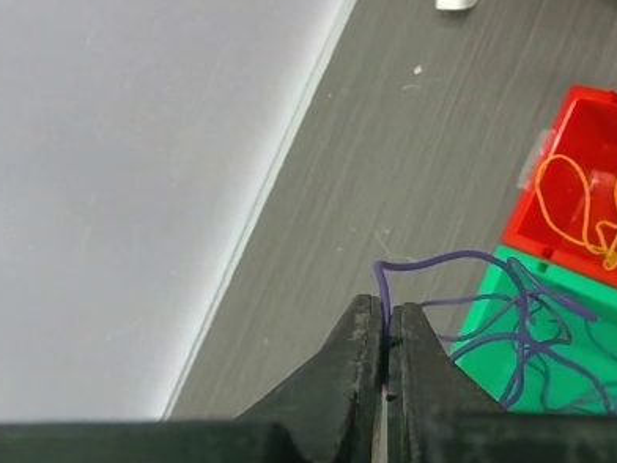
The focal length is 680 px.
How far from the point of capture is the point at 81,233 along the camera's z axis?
1.910ft

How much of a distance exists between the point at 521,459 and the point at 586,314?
44.0 cm

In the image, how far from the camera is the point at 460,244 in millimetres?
546

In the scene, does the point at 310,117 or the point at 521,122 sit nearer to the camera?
the point at 521,122

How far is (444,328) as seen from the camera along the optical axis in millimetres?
533

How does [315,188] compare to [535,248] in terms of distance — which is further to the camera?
[315,188]

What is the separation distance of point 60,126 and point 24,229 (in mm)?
83

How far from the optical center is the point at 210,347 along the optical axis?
67.2cm

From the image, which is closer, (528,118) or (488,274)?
(488,274)

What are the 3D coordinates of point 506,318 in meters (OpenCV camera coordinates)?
(0.136, 0.060, 0.455)

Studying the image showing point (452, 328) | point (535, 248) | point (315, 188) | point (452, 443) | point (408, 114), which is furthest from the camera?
point (315, 188)

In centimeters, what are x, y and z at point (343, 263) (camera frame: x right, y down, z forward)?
(3.3, 2.9, 60.8)

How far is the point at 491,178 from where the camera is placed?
545mm

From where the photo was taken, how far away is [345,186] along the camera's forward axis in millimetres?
630

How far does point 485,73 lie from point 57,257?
386mm

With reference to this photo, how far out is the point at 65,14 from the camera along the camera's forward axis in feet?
1.714

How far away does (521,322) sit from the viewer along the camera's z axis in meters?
0.465

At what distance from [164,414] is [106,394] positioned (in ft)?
0.223

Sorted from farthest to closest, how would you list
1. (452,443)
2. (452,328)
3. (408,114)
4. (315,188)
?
(315,188) → (408,114) → (452,328) → (452,443)

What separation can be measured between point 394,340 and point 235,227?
22.77 inches

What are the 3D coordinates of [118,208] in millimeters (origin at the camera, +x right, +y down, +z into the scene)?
(-157, -19, 598)

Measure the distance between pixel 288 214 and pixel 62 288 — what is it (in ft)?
0.681

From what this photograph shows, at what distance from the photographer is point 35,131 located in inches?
20.93
